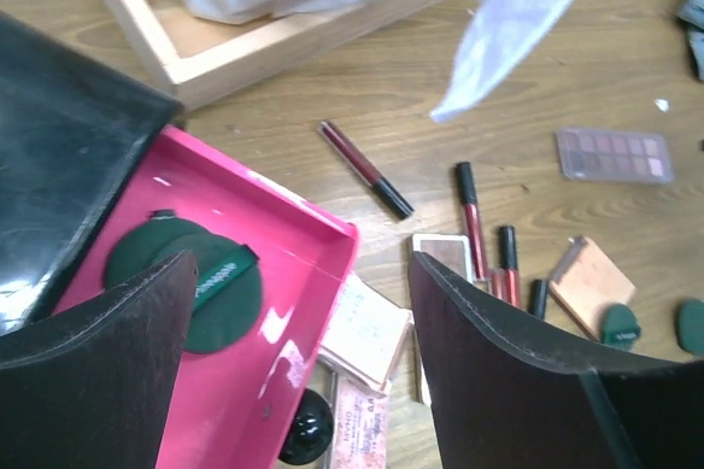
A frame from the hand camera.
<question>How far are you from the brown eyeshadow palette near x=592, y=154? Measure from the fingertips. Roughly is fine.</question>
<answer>About 42 centimetres from the brown eyeshadow palette near x=592, y=154.</answer>
